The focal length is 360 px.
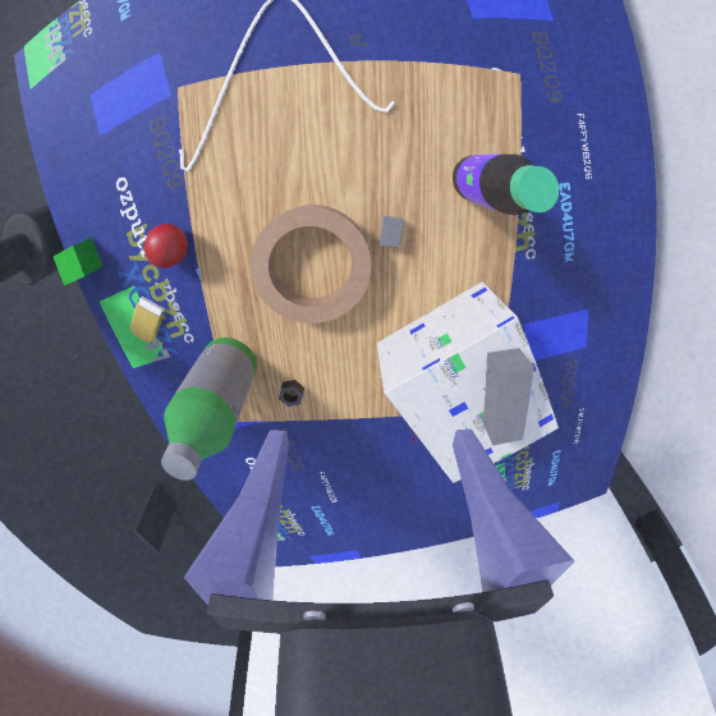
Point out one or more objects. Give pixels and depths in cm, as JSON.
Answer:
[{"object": "ball", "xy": [165, 246], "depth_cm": 28.4}, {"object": "nut", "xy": [294, 388], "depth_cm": 39.4}, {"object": "box", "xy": [454, 375], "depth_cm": 29.8}, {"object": "block", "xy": [506, 395], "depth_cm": 27.3}, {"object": "bottle", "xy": [505, 183], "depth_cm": 20.7}]

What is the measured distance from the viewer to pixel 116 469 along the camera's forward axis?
70.04 inches

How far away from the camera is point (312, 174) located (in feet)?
0.974

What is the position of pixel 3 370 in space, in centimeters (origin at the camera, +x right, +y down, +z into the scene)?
(-208.5, 7.1, 141.7)

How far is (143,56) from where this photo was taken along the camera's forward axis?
0.725ft

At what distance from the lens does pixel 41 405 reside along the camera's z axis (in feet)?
5.064

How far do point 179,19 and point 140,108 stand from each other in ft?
0.319

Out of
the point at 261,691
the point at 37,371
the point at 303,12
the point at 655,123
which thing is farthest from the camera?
the point at 37,371

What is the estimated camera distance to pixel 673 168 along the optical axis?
1.062 feet

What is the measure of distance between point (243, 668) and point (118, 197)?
1.900 metres

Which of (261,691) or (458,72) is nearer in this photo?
(458,72)

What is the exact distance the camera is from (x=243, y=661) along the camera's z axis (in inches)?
49.34

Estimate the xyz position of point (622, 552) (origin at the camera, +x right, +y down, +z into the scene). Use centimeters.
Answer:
(45.3, 33.5, 44.7)

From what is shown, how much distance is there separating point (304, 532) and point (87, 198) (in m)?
0.571

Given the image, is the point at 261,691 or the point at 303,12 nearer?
the point at 303,12

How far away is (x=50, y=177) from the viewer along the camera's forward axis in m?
0.267

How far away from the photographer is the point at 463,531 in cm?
57.3

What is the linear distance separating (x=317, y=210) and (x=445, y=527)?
0.527m
